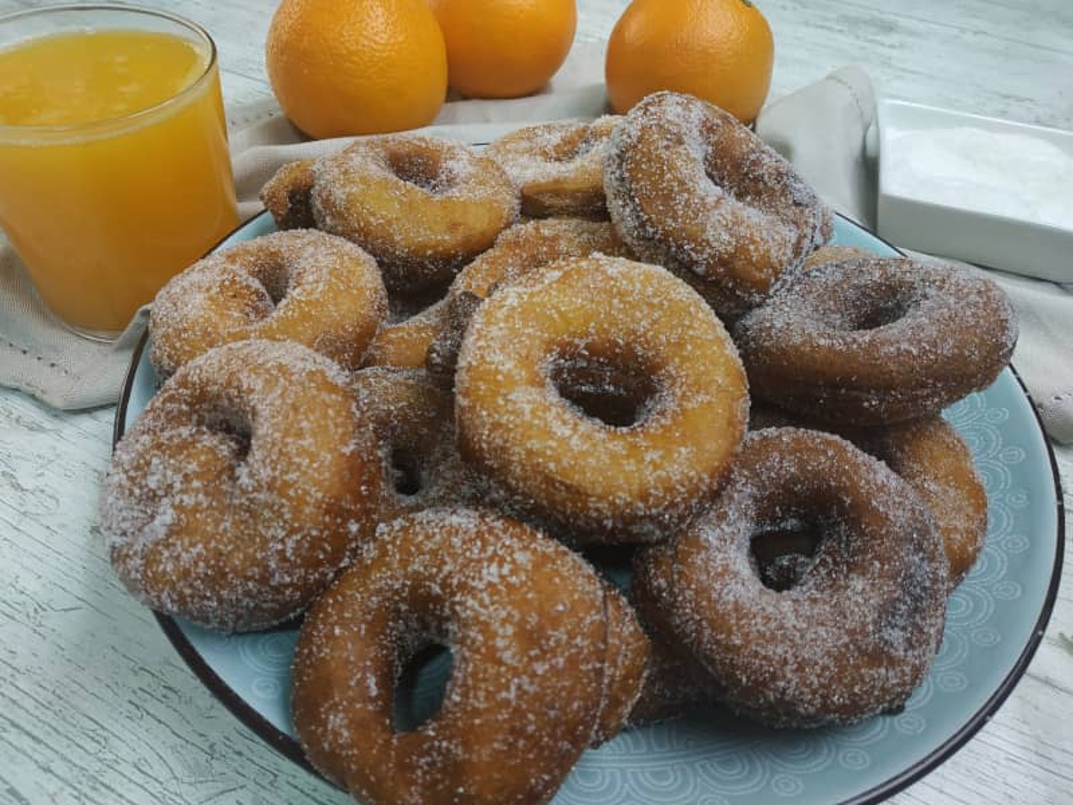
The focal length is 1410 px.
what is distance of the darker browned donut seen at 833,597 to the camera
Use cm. Approx. 37.4 cm
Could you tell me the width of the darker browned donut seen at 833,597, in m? Approx. 0.072 m
